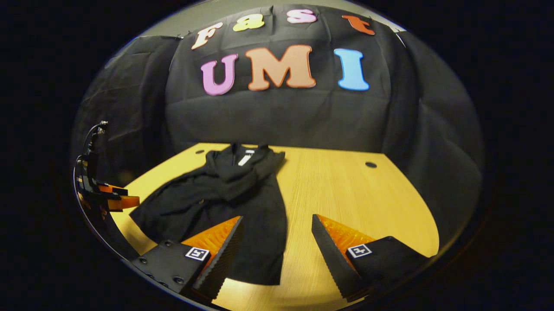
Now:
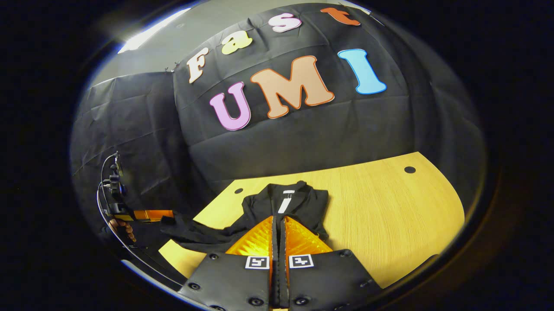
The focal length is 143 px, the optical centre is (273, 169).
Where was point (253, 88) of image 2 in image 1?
[244, 61]
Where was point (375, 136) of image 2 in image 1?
[342, 126]
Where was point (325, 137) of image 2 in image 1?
[294, 116]
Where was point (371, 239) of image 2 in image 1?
[320, 203]
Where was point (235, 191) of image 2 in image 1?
[196, 152]
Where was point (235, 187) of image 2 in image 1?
[197, 149]
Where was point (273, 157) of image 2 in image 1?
[240, 127]
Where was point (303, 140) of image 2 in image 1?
[273, 115]
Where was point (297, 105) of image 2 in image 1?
[278, 83]
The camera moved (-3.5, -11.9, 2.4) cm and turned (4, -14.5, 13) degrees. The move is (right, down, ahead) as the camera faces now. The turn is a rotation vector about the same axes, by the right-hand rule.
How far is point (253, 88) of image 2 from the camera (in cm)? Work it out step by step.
Match in image 1: (244, 61)
Lens distortion: too large to triangulate
Depth: about 61.8 cm
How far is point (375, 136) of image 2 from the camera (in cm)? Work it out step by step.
Match in image 1: (342, 126)
Lens distortion: too large to triangulate
Depth: about 51.9 cm
